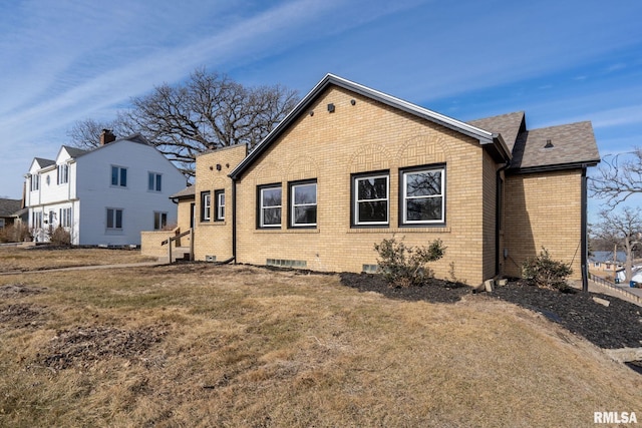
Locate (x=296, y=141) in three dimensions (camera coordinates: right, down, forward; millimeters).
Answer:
(-849, -2496, 12633)

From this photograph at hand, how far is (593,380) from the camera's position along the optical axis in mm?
4199

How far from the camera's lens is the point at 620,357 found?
543 centimetres

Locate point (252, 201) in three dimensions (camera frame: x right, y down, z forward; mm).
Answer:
(-2605, -456, 13859)

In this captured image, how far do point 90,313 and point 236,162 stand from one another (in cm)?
937

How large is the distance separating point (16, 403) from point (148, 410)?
49.5 inches

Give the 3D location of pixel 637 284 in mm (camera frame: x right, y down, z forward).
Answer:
(36472, 8092, 42125)

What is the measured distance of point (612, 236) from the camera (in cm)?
4041

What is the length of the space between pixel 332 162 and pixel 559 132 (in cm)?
758

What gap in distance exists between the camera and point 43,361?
4215 millimetres

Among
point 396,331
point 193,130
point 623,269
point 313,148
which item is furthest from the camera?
point 623,269

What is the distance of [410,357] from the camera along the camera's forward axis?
4.42 meters

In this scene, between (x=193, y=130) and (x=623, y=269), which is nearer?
(x=193, y=130)

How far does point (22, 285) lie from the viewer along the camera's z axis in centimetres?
920

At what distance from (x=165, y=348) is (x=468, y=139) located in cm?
809

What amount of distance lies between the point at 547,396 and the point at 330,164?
350 inches

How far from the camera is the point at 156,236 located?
19.7 meters

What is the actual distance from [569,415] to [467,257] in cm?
593

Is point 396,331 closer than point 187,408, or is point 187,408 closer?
point 187,408

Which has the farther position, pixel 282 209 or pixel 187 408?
pixel 282 209

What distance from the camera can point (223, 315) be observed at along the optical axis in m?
6.34

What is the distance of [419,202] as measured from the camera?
32.9 feet

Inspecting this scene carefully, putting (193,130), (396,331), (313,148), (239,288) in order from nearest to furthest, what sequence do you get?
(396,331), (239,288), (313,148), (193,130)
